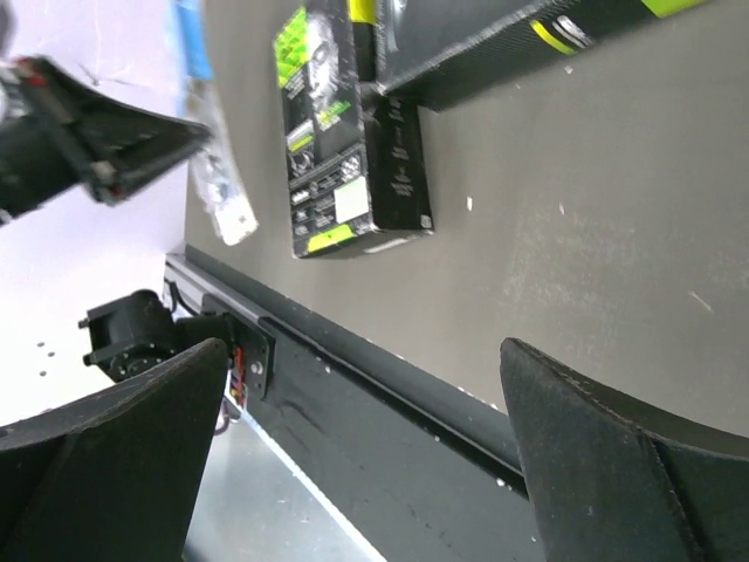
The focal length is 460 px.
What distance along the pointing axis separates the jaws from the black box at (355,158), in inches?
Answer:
6.7in
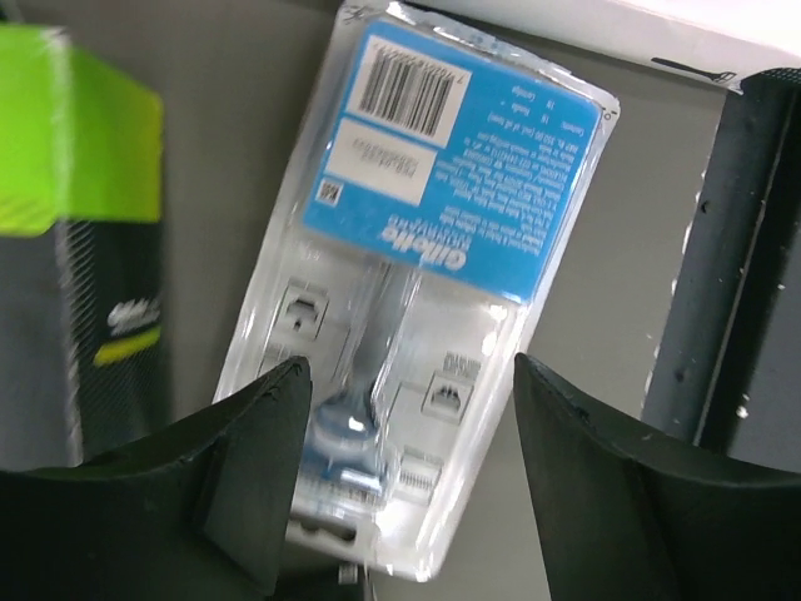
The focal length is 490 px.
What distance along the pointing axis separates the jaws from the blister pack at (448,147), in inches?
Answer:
2.2in
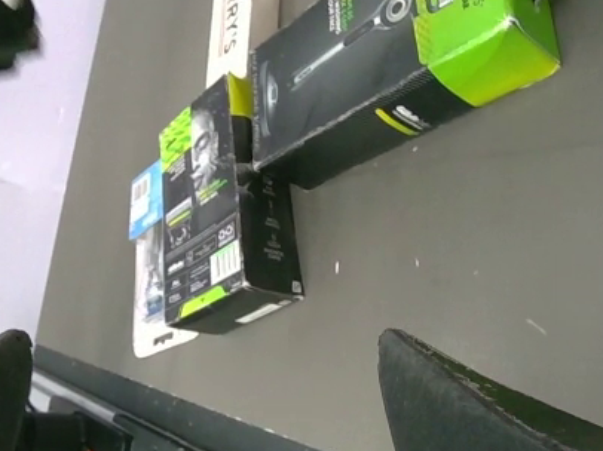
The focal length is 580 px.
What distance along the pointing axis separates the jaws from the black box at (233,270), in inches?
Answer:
6.5in
